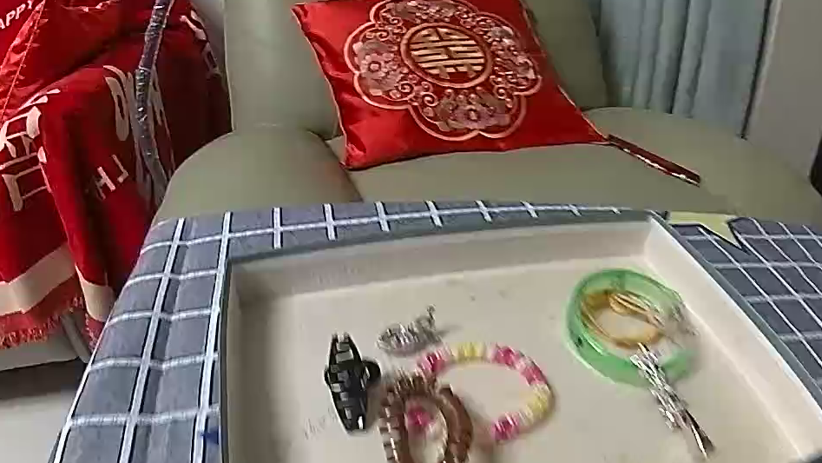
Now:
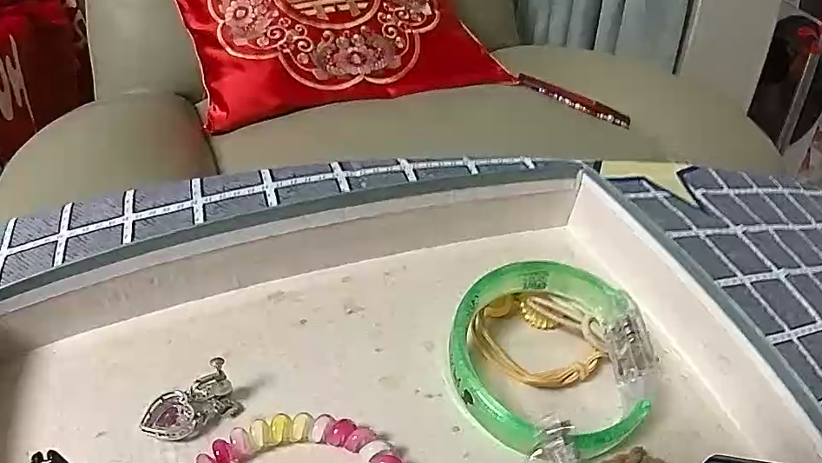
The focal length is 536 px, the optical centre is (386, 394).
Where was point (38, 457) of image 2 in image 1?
[336, 338]
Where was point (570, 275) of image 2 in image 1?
[642, 280]
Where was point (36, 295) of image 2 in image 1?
[287, 261]
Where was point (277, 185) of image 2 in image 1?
[440, 212]
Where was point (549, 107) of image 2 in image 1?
[632, 165]
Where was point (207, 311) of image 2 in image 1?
[407, 287]
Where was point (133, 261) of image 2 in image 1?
[354, 248]
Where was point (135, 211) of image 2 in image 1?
[335, 219]
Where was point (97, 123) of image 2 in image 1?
[257, 149]
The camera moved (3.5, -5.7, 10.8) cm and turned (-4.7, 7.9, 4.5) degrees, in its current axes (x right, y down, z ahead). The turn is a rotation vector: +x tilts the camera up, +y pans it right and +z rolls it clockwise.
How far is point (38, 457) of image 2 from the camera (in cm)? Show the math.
Match in image 1: (336, 338)
Lens distortion: too large to triangulate
Estimated depth: about 11.9 cm
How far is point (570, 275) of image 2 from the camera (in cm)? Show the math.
Match in image 1: (642, 280)
Lens distortion: too large to triangulate
Estimated depth: about 19.0 cm
